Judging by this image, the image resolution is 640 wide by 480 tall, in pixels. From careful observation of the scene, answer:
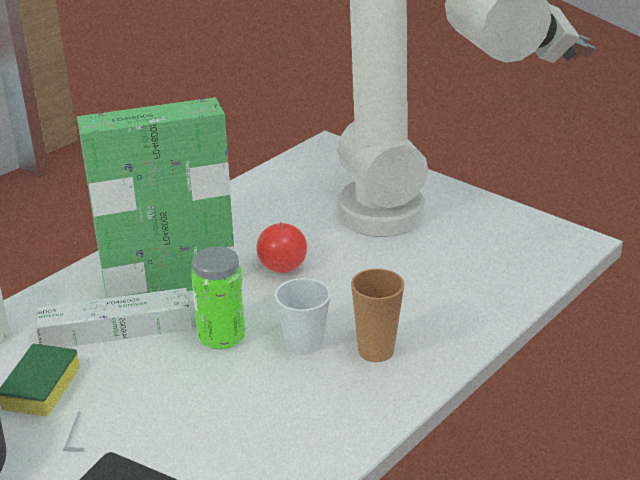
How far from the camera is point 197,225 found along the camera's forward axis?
4.389 ft

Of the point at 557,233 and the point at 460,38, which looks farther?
the point at 460,38

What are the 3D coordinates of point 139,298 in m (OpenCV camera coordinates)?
(-0.242, 0.078, 1.312)

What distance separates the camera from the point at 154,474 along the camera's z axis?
1.083 m

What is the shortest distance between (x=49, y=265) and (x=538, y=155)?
6.003ft

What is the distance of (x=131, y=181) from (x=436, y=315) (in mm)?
446

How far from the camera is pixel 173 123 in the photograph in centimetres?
124.9

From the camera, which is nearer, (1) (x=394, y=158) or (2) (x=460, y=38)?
(1) (x=394, y=158)

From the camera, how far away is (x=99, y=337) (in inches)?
50.77

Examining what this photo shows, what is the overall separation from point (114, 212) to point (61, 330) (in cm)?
16.8

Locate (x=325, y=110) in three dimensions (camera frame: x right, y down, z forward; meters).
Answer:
(0.023, -0.537, 4.058)

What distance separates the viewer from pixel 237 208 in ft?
5.191

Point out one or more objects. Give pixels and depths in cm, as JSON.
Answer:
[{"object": "sponge", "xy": [39, 380], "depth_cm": 118.5}, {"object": "cup", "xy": [303, 322], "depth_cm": 123.0}]

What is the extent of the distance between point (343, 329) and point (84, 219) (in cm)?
220.9

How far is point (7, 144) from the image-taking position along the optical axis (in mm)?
3585

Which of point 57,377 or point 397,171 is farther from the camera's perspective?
point 397,171

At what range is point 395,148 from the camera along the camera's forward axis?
143.4cm

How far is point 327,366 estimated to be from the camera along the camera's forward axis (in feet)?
4.093
